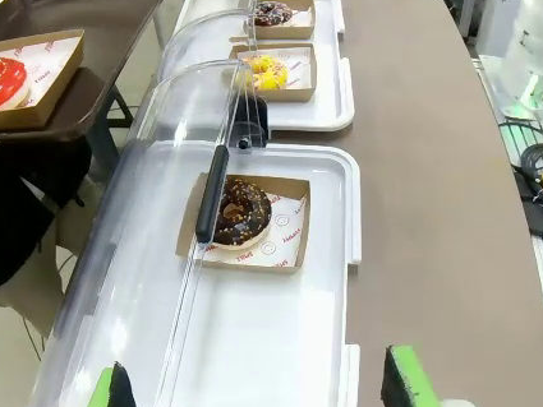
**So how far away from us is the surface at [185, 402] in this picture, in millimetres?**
435 mm

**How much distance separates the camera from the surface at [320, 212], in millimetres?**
578 mm

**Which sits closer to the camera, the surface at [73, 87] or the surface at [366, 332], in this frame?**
the surface at [73, 87]

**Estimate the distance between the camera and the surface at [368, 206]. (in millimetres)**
598 mm

